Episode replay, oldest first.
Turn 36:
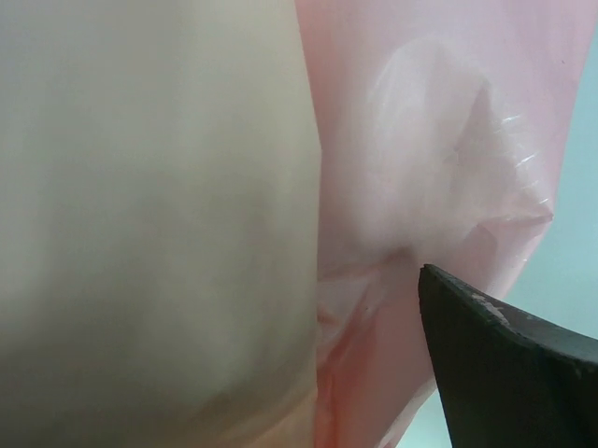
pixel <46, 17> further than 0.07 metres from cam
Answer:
yes
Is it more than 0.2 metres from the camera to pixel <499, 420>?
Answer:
no
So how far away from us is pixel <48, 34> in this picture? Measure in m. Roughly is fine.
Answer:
0.14 metres
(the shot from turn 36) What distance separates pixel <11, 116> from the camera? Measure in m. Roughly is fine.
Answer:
0.14 metres
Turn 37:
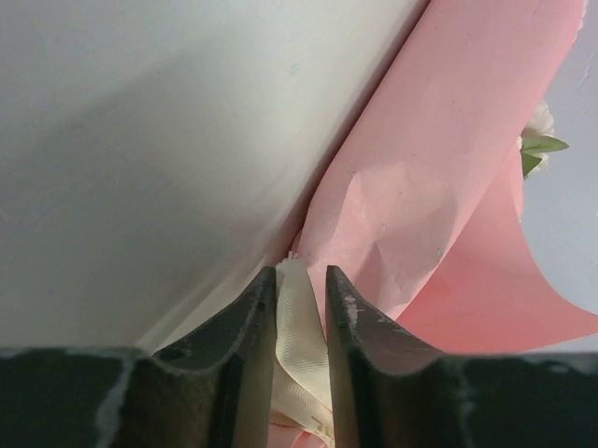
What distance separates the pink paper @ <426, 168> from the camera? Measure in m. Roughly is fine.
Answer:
0.16 metres
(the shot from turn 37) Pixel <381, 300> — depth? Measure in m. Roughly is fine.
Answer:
0.16 metres
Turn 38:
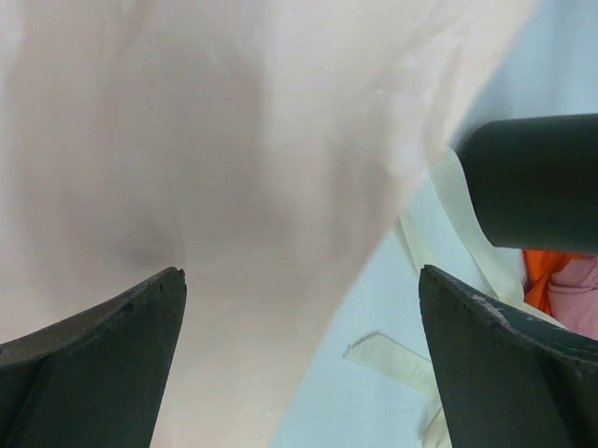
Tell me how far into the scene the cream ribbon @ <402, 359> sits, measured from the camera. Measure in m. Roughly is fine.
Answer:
0.29 metres
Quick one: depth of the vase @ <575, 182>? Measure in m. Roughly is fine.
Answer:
0.24 metres
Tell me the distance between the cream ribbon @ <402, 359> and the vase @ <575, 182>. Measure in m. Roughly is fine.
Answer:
0.16 metres
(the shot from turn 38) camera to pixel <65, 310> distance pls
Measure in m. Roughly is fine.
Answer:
0.17 metres
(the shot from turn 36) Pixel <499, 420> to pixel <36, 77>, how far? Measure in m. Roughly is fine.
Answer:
0.17 metres
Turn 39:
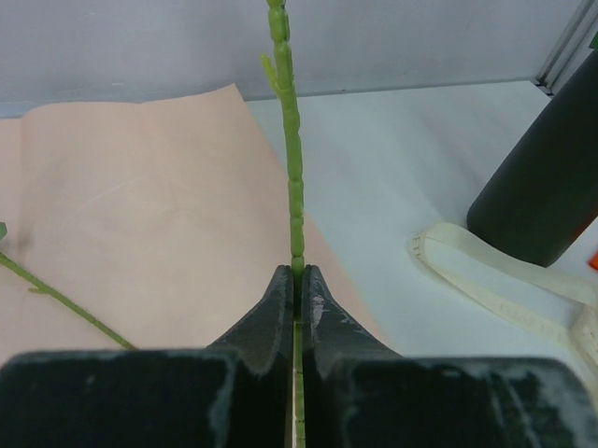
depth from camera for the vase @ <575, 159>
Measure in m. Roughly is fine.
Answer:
0.31 metres
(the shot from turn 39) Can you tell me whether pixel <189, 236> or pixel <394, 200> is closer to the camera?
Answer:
pixel <189, 236>
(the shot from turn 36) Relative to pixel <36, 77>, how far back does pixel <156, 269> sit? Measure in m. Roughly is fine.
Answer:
0.03 metres
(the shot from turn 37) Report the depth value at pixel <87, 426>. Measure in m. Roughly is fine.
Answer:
0.03 metres
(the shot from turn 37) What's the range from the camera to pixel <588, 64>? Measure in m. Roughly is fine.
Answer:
0.36 metres
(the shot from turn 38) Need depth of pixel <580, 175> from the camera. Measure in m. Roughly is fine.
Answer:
0.24 metres
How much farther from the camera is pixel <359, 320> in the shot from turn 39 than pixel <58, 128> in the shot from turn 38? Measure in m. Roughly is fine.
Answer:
0.18 metres
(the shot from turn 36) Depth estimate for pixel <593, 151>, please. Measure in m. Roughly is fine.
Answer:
0.27 metres
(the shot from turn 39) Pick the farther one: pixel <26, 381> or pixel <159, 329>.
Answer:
pixel <159, 329>
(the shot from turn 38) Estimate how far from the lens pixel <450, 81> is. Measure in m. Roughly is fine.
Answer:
0.29 metres
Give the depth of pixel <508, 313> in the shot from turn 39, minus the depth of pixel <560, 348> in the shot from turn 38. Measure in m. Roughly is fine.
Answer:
0.29 metres
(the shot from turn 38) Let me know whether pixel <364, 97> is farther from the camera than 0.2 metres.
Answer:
yes
